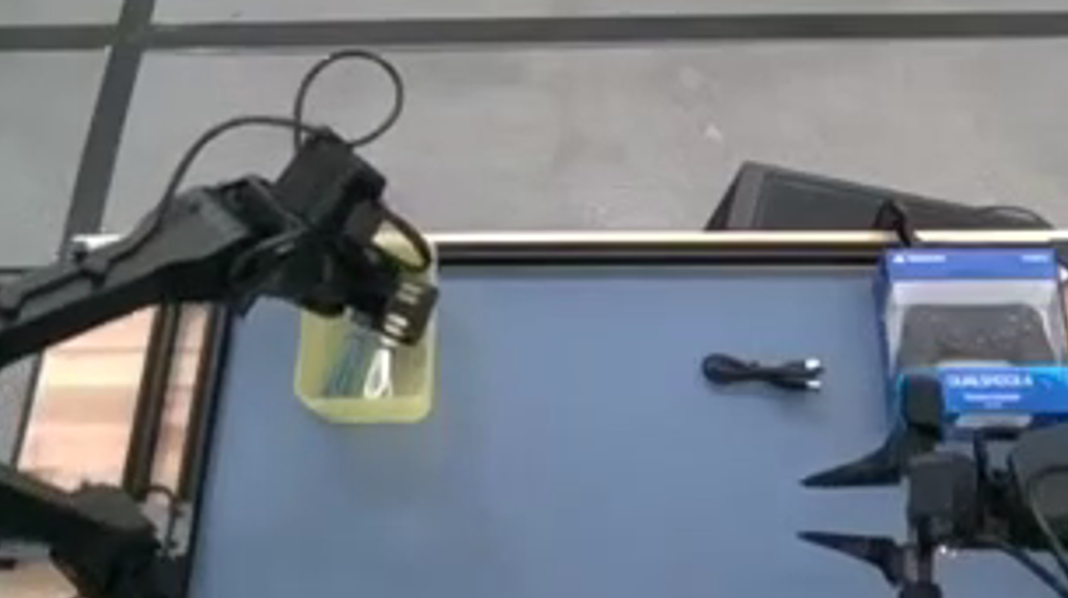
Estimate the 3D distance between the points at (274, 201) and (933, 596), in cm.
55.0
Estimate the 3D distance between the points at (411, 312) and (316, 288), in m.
0.081
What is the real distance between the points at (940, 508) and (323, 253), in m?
0.512
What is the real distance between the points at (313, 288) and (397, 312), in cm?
7.6
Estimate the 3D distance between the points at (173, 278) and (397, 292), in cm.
21.3
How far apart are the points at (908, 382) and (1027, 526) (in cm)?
12.6
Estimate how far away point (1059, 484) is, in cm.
67.3
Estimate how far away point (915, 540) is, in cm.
78.0
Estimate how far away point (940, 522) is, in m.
0.712
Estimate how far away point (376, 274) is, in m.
0.958
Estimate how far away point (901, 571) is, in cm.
76.5
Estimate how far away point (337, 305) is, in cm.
94.9
